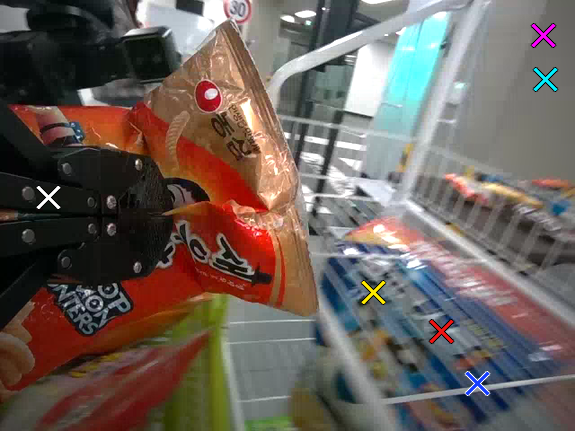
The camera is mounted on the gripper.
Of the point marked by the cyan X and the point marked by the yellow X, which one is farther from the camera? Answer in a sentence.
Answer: Of the point marked by the yellow X and the point marked by the cyan X, the more distant from the viewpoint is the point marked by the cyan X.
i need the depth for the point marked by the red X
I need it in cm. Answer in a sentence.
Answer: Seen from the camera, the point marked by the red X lies at a depth of 35.8 centimetres.
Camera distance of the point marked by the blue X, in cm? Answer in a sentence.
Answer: The camera sees the point marked by the blue X at a depth of 31.7 centimetres.
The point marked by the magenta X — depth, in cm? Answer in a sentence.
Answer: Relative to the camera, the point marked by the magenta X sits at a depth of 169.8 centimetres.
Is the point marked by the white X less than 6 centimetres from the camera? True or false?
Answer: False
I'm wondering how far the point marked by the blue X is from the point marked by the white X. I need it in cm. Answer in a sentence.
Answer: The 3D distance between the point marked by the white X and the point marked by the blue X comes to 35.8 centimetres.
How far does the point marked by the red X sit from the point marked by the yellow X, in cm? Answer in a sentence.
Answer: The distance separating the point marked by the yellow X and the point marked by the red X is roughly 9.4 centimetres.
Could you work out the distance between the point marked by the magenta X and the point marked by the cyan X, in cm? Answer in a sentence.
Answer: The distance of the point marked by the magenta X from the point marked by the cyan X is about 21.5 centimetres.
